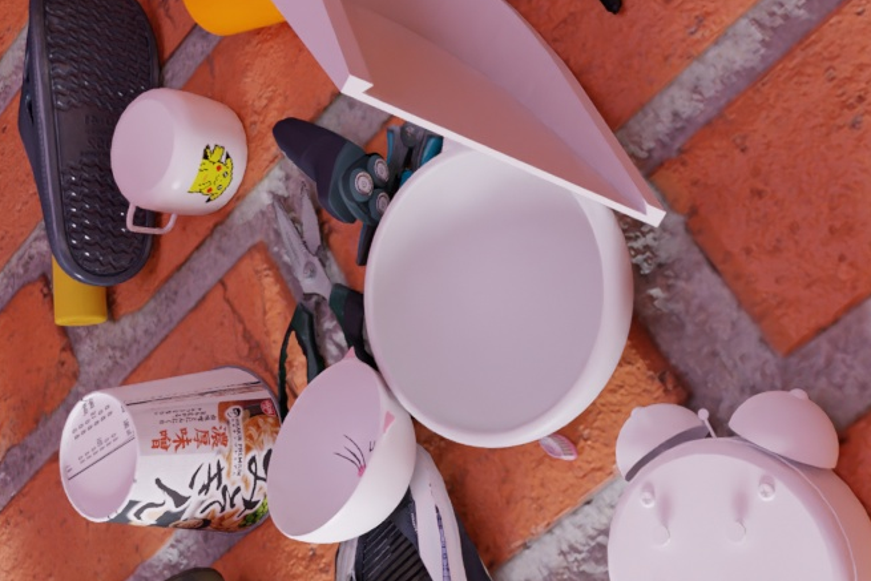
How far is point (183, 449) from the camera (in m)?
0.80
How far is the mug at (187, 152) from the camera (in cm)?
94.0
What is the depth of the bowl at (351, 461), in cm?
76.6
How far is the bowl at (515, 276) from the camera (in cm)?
72.1
